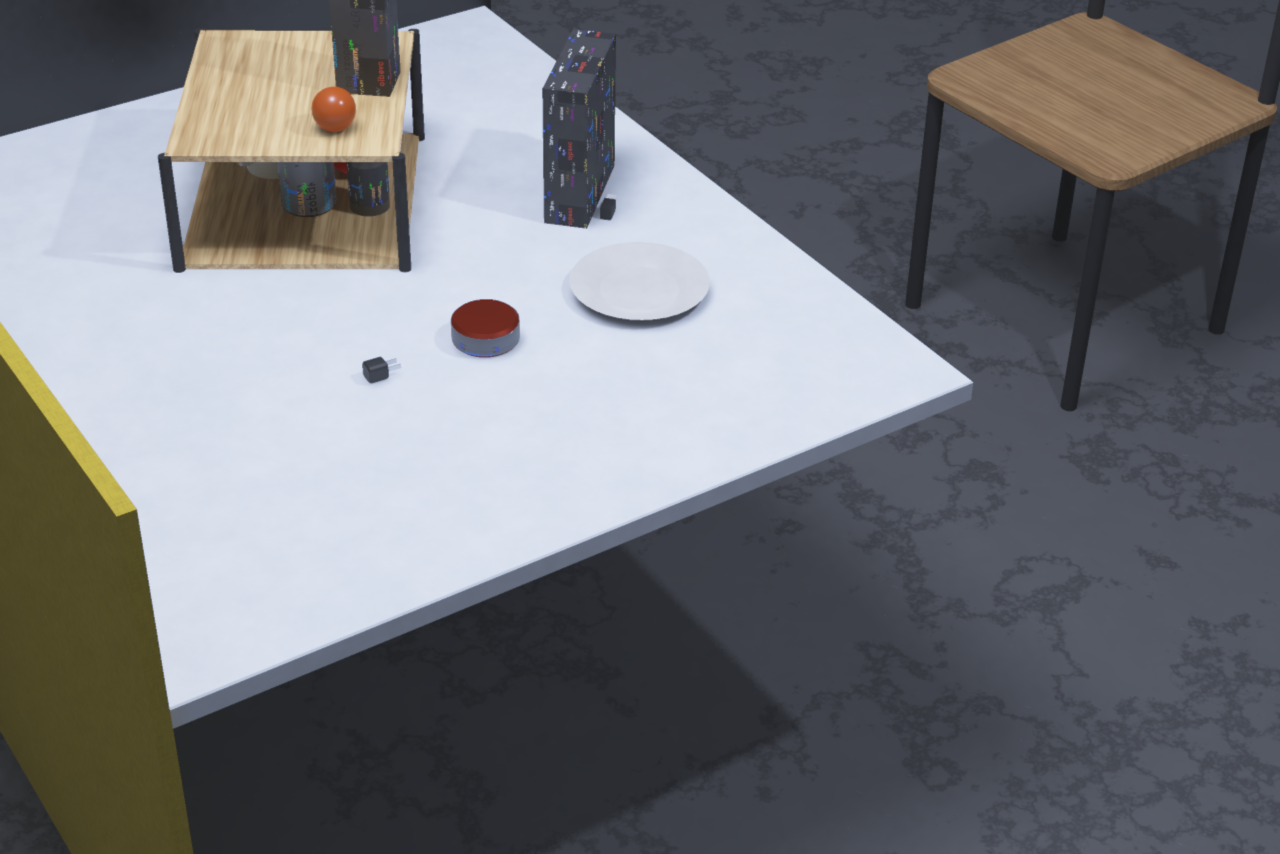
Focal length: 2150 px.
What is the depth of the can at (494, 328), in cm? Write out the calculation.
Real size ≈ 8.3 cm
Edge pixels: (451, 328), (519, 328)
Size in the image = 519 − 451 = 68 px
Depth = focal length × real size ÷ size in the image = 2150 × 8.3 ÷ 68 = 262.4 cm
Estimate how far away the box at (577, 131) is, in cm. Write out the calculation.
Real size ≈ 26.3 cm
Edge pixels: (577, 227), (579, 30)
Size in the image = √((579 − 577)² + (227 − 30)²) = 197 px
Depth = focal length × real size ÷ size in the image = 2150 × 26.3 ÷ 197 = 287.0 cm
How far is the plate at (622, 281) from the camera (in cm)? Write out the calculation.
Real size ≈ 17.9 cm
Edge pixels: (569, 281), (709, 281)
Size in the image = 709 − 569 = 140 px
Depth = focal length × real size ÷ size in the image = 2150 × 17.9 ÷ 140 = 274.9 cm
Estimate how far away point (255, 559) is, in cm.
232.7
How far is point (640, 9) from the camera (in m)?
4.780
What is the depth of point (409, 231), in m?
2.751
